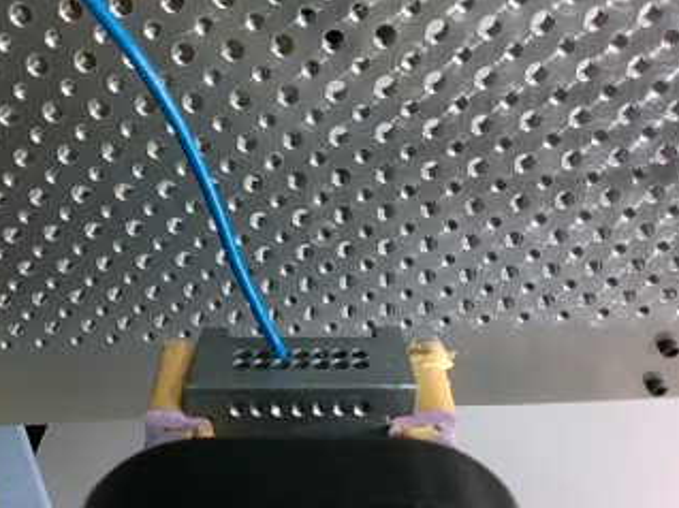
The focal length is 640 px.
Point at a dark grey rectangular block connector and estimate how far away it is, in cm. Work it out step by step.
Pixel: (332, 393)
Edges: (186, 383), (415, 383)
Size in the image = 415 - 186 = 229 px
Real size ≈ 3.9 cm
Depth = focal length * real size / size in the image = 640 * 3.9 / 229 = 10.9 cm
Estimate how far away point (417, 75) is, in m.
0.26
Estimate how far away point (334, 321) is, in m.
0.34
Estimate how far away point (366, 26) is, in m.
0.25
